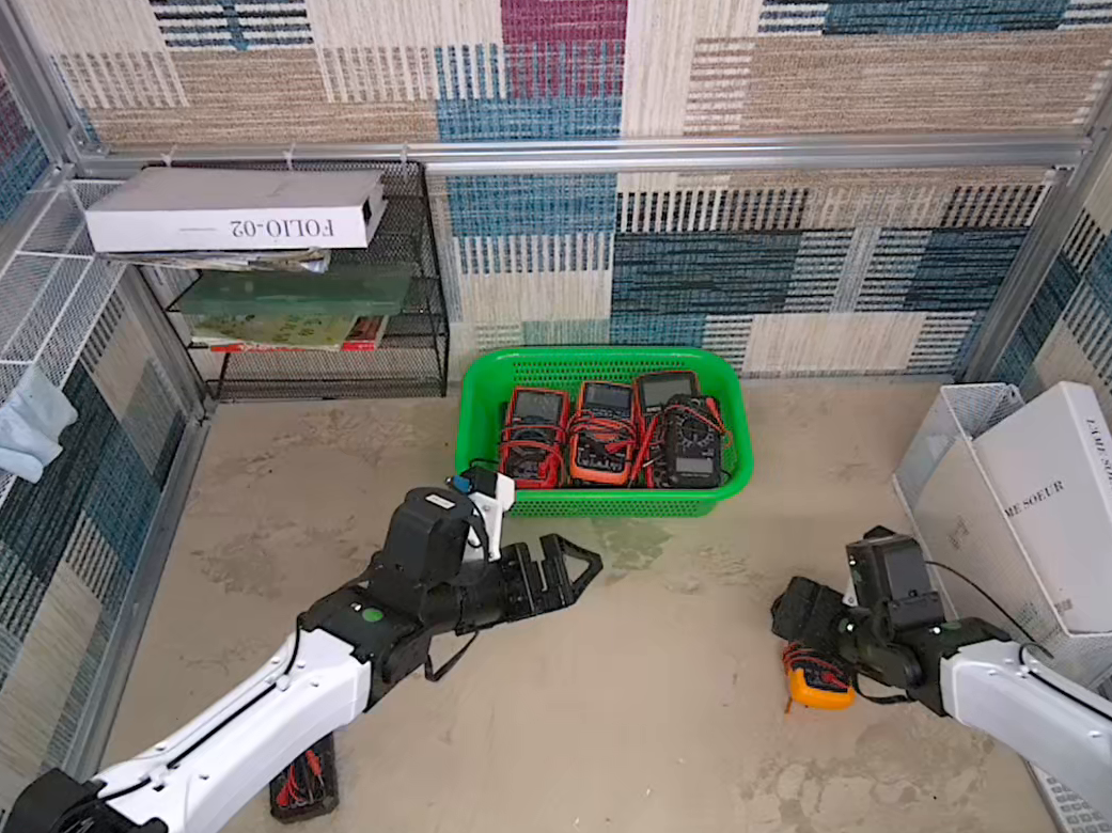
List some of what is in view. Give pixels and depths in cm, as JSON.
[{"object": "red ANENG multimeter", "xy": [659, 390], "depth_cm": 108.5}, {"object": "green book on shelf", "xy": [256, 307], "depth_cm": 95.5}, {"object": "black wire shelf rack", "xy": [419, 349], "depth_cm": 103.4}]
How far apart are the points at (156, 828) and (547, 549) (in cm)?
37.9
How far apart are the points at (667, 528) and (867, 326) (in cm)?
45.4
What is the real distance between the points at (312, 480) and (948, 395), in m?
0.842
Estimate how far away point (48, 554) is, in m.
0.911
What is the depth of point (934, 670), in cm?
63.7
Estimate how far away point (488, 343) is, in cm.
121.1
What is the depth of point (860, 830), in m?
0.835
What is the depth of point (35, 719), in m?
0.879
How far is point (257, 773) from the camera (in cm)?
49.9
